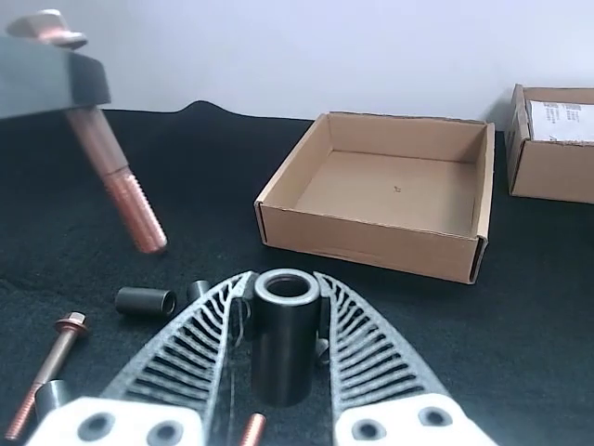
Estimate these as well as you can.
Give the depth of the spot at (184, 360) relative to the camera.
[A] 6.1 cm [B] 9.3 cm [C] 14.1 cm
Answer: B
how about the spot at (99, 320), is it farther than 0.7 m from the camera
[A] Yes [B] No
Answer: B
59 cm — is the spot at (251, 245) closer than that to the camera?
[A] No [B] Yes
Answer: B
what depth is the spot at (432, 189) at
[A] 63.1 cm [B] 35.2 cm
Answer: B
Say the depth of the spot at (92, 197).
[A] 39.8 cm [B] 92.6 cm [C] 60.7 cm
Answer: A
